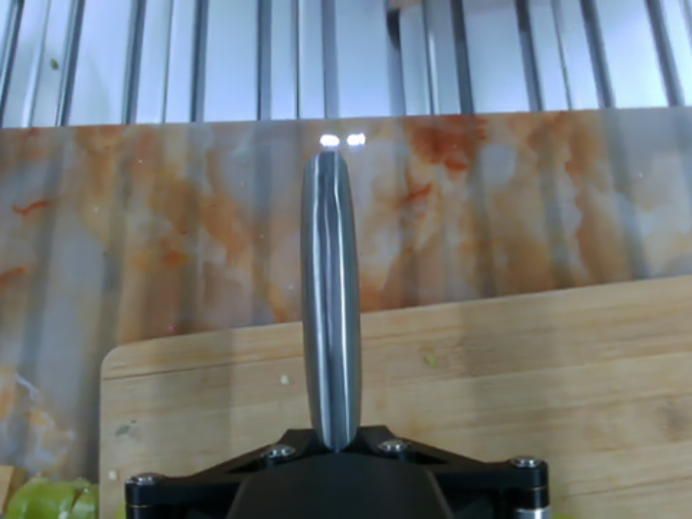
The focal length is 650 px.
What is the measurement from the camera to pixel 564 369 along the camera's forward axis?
0.32 meters

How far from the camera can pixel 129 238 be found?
36.4cm

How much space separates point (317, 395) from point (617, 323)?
0.22 m

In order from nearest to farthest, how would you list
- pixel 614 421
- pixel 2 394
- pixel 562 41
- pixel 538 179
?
pixel 614 421 → pixel 2 394 → pixel 538 179 → pixel 562 41

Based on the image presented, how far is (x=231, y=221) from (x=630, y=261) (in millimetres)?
219

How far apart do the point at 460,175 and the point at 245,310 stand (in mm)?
143

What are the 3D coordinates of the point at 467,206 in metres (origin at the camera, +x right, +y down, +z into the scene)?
(0.068, -0.029, 0.366)

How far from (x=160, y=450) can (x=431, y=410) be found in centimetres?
13.0

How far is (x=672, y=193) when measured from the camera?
365 mm

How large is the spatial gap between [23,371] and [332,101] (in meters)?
0.23

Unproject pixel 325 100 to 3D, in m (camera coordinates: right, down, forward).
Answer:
(-0.013, -0.096, 0.394)

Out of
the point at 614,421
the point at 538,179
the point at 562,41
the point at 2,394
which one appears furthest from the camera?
the point at 562,41

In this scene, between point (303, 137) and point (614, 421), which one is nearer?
point (614, 421)

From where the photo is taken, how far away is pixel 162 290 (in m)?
0.35

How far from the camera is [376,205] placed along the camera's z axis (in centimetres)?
36.8

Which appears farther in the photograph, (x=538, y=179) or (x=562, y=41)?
(x=562, y=41)

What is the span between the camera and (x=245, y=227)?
36.5 centimetres

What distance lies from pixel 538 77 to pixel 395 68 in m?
0.09

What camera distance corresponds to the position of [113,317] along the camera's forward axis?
0.35 m

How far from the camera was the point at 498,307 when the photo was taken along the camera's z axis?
327 mm

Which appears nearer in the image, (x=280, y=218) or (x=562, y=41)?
(x=280, y=218)

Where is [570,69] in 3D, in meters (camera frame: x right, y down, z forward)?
(0.135, -0.114, 0.396)

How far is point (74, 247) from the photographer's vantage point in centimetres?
36.3
